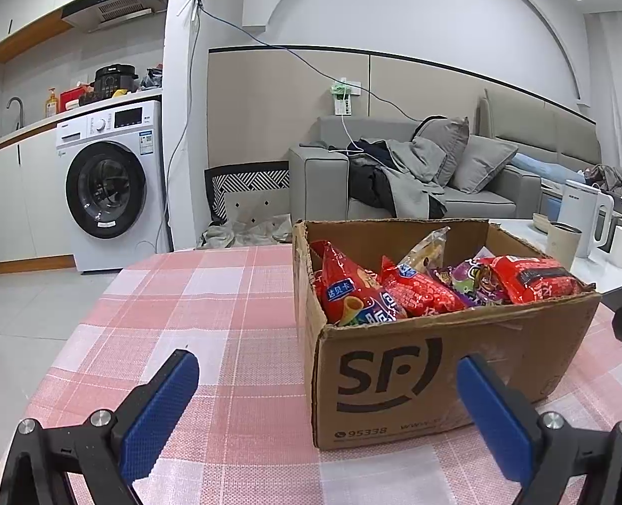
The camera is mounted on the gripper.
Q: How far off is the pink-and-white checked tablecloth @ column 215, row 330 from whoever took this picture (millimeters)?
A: 304 millimeters
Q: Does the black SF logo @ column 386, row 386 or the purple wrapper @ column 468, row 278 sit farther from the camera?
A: the purple wrapper
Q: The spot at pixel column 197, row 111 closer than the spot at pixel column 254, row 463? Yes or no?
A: no
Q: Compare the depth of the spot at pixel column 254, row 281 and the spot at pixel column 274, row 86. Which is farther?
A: the spot at pixel column 274, row 86
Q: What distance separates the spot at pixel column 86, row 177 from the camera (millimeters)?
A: 1309 millimeters
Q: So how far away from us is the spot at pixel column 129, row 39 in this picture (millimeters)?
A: 1533 millimeters
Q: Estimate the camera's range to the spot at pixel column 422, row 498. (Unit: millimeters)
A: 133 millimeters
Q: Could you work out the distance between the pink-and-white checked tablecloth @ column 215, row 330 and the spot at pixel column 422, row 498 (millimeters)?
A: 248 millimeters
